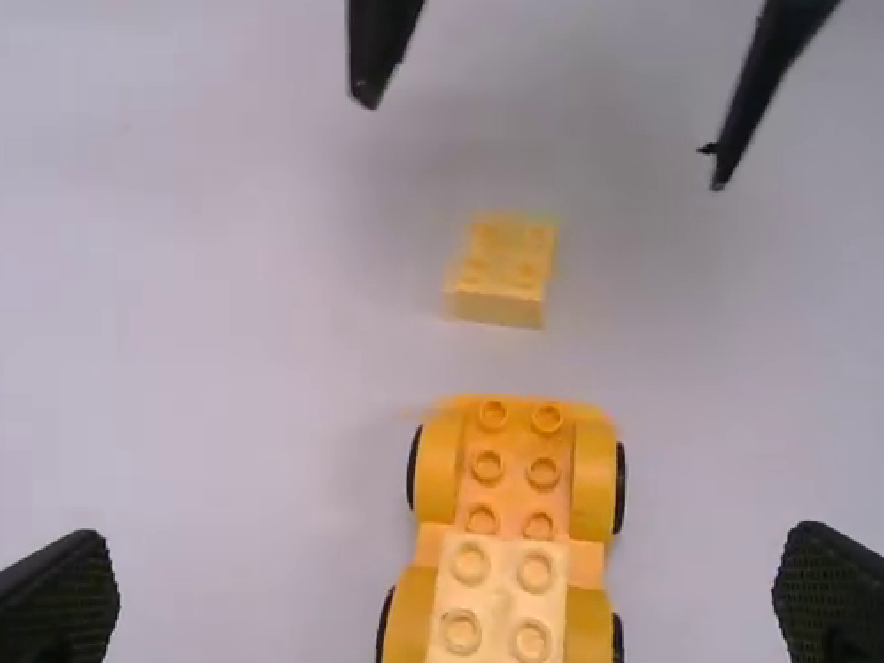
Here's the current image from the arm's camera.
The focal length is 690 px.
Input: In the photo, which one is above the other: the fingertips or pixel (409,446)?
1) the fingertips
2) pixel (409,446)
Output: 2) pixel (409,446)
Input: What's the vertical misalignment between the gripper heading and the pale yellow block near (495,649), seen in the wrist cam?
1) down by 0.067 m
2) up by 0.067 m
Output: 1) down by 0.067 m
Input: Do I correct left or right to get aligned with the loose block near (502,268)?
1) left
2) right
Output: 2) right
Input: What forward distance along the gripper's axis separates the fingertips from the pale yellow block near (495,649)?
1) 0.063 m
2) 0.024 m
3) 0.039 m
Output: 3) 0.039 m
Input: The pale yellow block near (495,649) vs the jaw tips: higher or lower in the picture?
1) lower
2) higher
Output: 1) lower
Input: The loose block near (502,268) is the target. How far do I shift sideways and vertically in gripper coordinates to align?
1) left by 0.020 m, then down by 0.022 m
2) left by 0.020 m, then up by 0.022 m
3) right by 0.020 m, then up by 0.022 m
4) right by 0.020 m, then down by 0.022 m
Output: 4) right by 0.020 m, then down by 0.022 m
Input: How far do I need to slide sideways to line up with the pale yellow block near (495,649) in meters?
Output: right by 0.011 m
